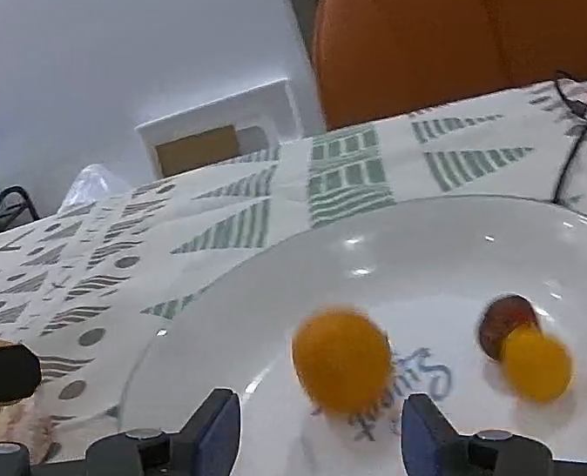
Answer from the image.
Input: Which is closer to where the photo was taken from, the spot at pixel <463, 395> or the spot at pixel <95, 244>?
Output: spot at pixel <463, 395>
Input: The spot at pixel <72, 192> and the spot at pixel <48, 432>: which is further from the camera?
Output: spot at pixel <72, 192>
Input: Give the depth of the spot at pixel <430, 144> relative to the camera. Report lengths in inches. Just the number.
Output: 18.5
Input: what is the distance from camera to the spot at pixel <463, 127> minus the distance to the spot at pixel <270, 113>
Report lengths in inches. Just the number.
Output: -51.7
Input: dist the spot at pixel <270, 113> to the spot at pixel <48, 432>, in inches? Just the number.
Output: 61.8
